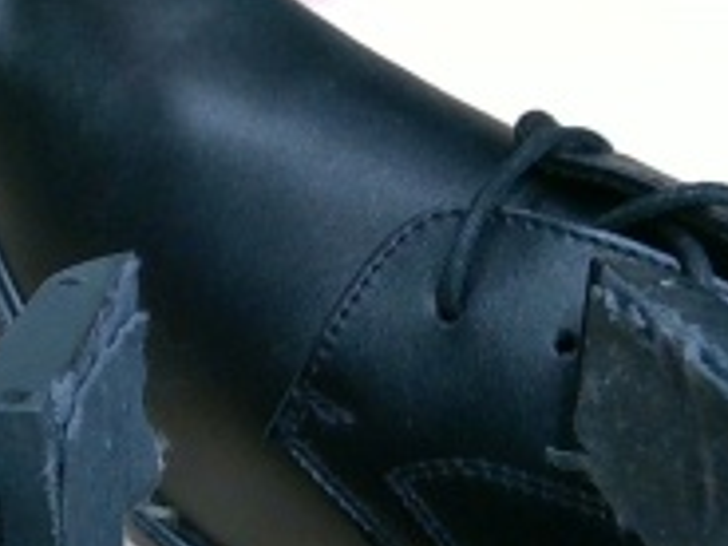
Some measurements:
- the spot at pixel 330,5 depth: 256 mm
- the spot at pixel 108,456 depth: 84 mm
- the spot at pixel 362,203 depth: 139 mm
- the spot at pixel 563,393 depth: 113 mm
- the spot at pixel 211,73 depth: 155 mm
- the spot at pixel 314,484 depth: 133 mm
